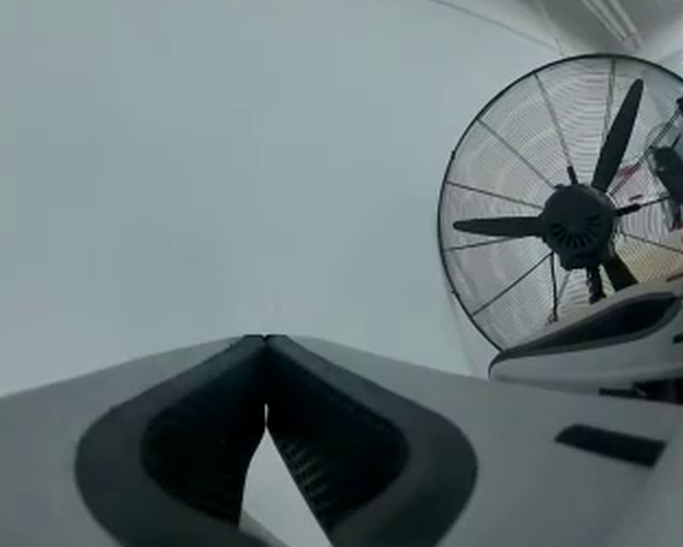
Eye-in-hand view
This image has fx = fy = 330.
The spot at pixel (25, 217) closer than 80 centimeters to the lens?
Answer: yes
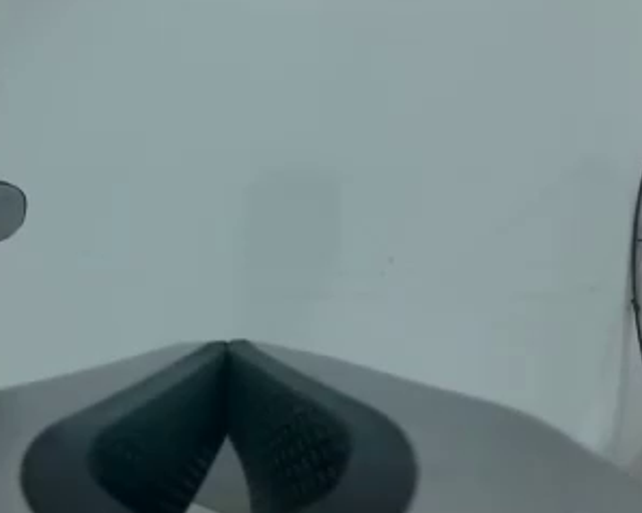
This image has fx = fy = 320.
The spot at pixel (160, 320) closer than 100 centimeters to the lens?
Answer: yes
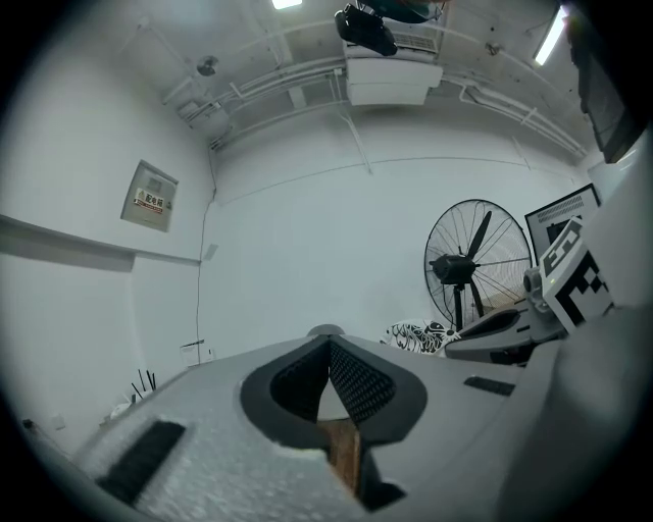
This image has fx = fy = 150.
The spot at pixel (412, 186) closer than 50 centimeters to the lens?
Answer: no
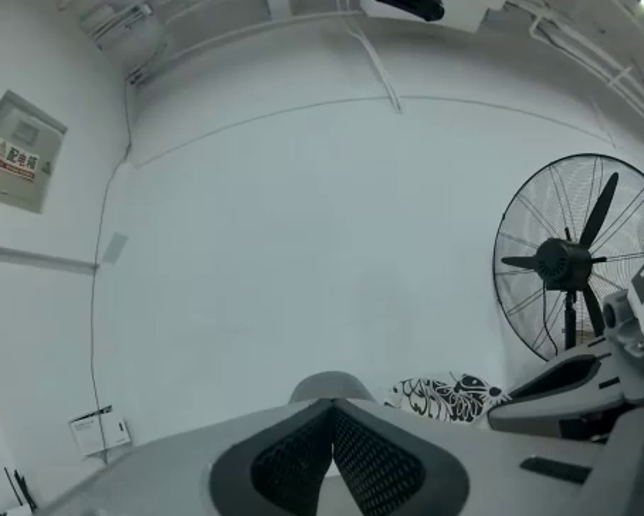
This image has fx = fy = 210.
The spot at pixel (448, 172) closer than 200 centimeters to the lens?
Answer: yes
